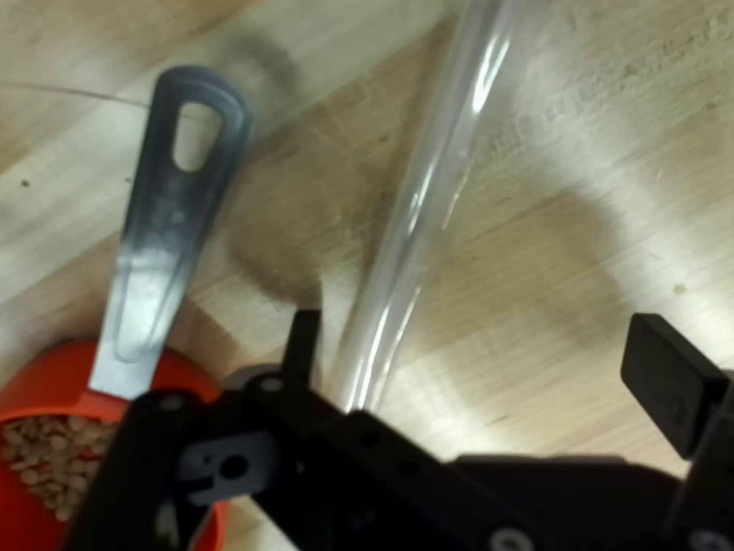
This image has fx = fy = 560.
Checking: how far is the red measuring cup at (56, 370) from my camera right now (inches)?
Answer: Roughly 5.7 inches from the viewpoint.
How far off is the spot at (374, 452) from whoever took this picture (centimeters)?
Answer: The camera is 8.8 centimeters from the spot at (374, 452).
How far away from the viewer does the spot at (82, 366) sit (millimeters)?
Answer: I'd say 144 millimeters.
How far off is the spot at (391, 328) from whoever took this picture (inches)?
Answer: 6.5 inches from the camera.
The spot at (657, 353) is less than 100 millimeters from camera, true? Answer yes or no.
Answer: no
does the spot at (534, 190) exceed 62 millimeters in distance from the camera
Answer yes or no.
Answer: yes
